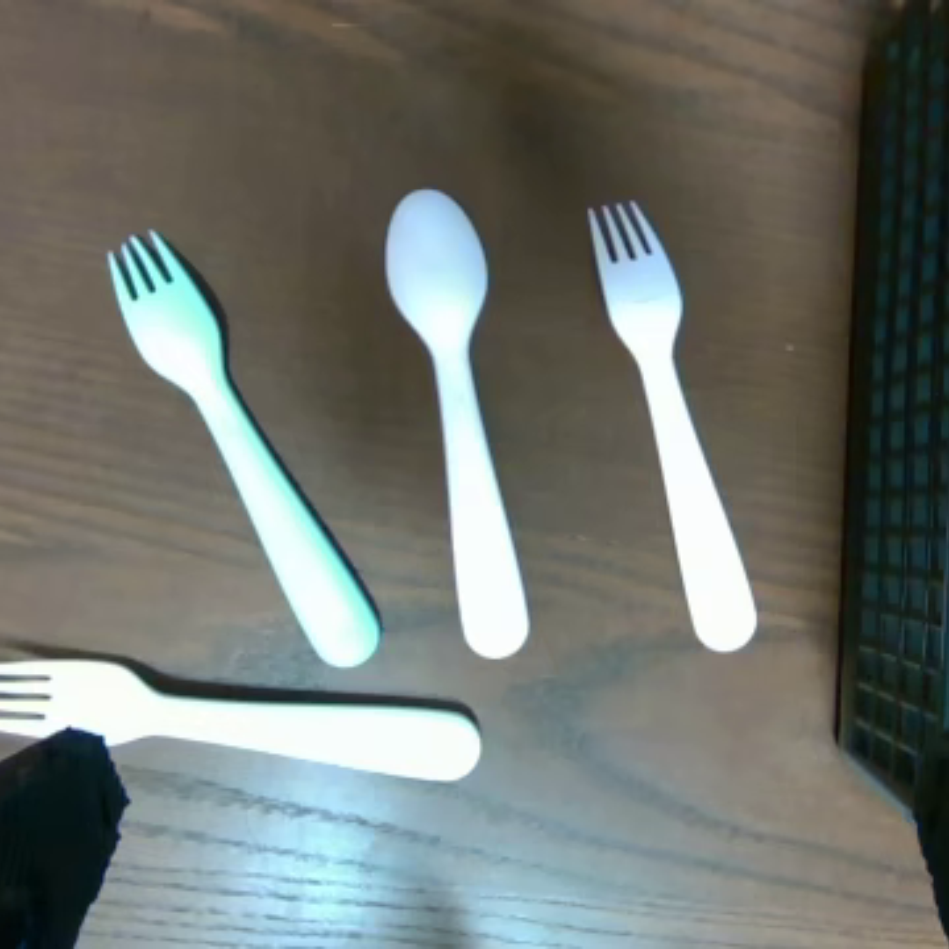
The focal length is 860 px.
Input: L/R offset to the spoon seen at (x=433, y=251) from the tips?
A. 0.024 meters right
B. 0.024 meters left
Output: B
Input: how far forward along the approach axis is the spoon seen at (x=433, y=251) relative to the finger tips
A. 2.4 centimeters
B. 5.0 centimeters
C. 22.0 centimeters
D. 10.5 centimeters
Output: C
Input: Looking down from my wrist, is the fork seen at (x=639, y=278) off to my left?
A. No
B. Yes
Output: A
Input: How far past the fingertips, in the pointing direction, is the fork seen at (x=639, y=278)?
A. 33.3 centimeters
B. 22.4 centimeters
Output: B
